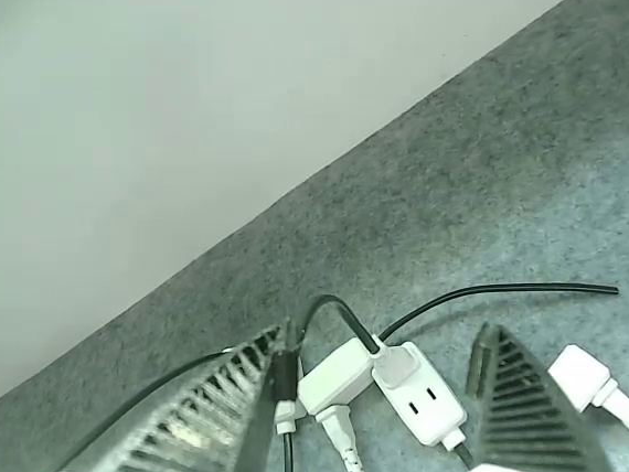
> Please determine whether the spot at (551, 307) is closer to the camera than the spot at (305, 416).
yes
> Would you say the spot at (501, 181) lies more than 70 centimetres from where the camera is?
no
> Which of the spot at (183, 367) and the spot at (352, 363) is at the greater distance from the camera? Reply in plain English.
Of the spot at (183, 367) and the spot at (352, 363), the one farther from the camera is the spot at (183, 367).
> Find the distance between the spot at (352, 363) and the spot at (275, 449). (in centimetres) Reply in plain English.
In the real scene, the spot at (352, 363) and the spot at (275, 449) are separated by 8.5 centimetres, point to point.
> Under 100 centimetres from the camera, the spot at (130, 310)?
yes
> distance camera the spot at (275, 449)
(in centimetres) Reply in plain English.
From where the picture was taken, the spot at (275, 449) is about 31.2 centimetres away.
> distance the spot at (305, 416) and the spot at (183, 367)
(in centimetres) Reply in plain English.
The distance separating the spot at (305, 416) and the spot at (183, 367) is roughly 10.8 centimetres.
